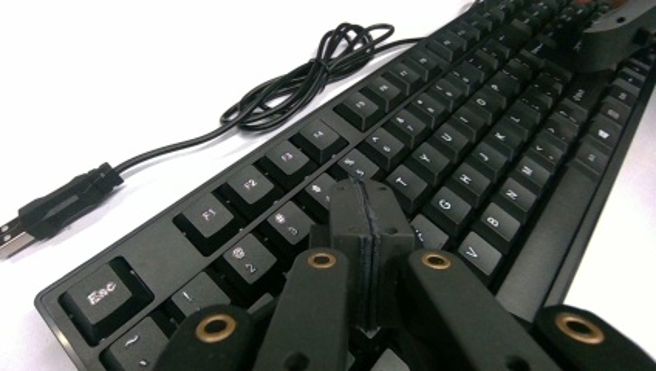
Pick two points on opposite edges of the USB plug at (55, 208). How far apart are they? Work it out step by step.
Physical span ≈ 1.2 cm
Edge pixels: (48, 195), (65, 225)
Span in the image = √((65 − 48)² + (225 − 195)²) = 34 px
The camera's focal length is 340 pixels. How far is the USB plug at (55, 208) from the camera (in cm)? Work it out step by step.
Depth = focal length × physical span / span in the image = 340 × 1.2 / 34 = 12.0 cm
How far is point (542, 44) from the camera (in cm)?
22.2
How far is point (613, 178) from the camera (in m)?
0.17
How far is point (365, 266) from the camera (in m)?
0.08
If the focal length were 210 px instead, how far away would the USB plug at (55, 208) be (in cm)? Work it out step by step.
Depth = focal length × physical span / span in the image = 210 × 1.2 / 34 = 7.4 cm
